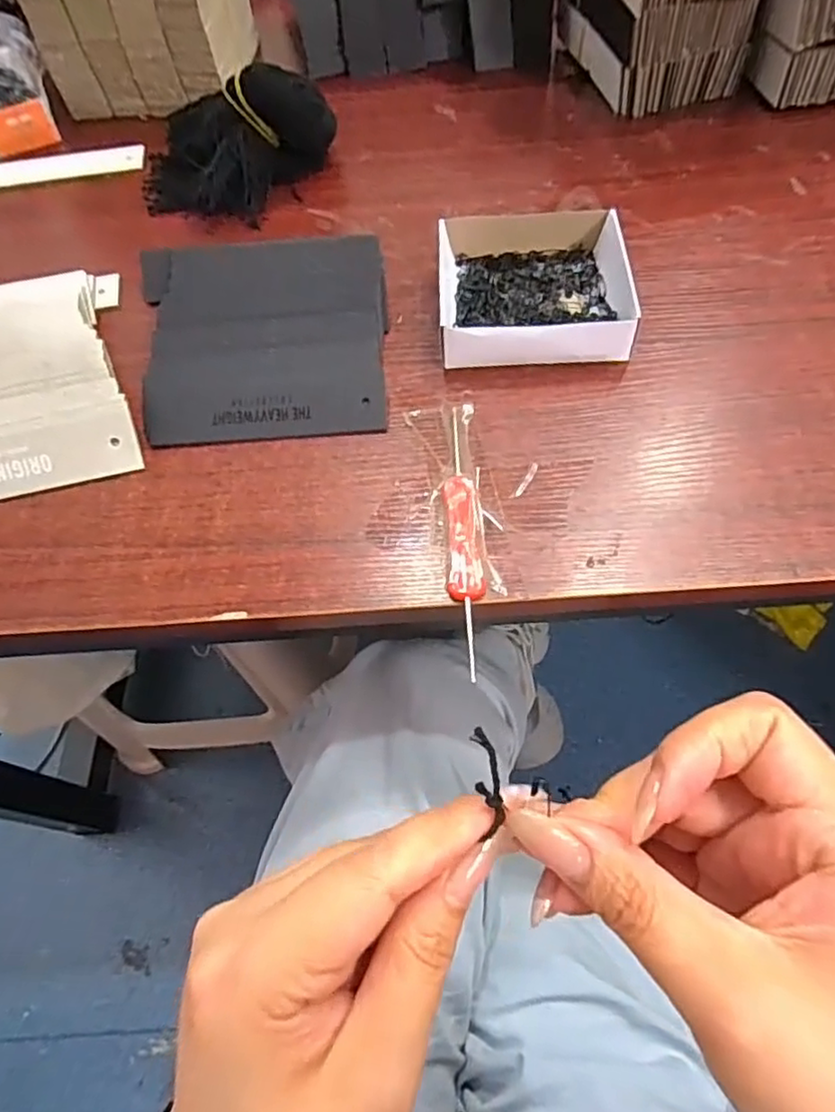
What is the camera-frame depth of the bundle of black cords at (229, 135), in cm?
43.8
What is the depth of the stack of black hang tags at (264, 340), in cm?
35.8
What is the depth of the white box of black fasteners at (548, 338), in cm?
36.7
